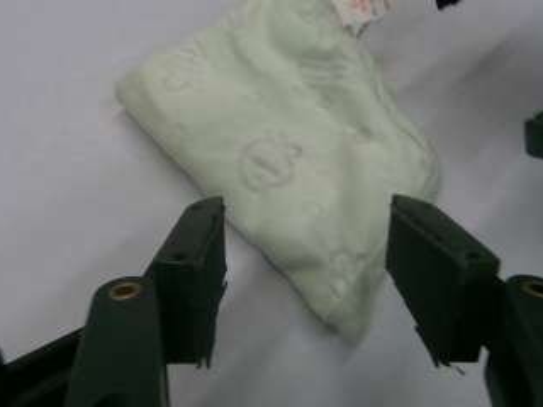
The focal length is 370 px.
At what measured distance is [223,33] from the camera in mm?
162

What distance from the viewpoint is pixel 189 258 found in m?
0.072

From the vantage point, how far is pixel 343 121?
0.487 feet

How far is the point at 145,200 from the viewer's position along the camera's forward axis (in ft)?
0.473

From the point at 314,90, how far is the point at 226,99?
3.7cm

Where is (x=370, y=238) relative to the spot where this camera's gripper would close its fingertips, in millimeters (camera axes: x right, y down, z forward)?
(24, 4, 8)

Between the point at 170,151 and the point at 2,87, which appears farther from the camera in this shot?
the point at 2,87

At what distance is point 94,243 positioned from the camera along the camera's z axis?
13.3cm

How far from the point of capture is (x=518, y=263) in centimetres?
14.5

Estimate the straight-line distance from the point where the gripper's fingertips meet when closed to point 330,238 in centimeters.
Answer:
1.7

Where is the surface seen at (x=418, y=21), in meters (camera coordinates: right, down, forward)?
(0.091, -0.113, 0.228)

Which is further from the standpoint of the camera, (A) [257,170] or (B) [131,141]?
(B) [131,141]

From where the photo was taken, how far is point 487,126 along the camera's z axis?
0.184 m

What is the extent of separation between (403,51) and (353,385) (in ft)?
0.588

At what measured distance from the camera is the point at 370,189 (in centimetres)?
13.2

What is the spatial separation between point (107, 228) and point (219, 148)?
0.051 m

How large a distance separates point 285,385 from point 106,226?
8.5 cm

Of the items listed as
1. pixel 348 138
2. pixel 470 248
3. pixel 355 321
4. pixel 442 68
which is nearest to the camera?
pixel 470 248

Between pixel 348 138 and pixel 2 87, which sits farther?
pixel 2 87

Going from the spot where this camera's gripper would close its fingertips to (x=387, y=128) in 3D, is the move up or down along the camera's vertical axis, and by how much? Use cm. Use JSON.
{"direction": "up", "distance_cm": 3.7}

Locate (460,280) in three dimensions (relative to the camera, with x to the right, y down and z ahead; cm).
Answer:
(3.5, 1.4, 6.7)

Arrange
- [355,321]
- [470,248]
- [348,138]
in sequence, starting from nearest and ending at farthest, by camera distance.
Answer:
[470,248] < [355,321] < [348,138]

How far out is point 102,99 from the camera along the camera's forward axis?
170 mm

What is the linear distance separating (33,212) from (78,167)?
25mm

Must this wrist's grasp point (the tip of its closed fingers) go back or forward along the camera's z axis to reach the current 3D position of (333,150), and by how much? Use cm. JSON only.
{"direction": "forward", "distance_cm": 2.9}

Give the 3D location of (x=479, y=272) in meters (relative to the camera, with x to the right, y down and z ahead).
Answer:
(0.038, 0.013, 0.067)

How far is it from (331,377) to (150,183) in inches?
3.87
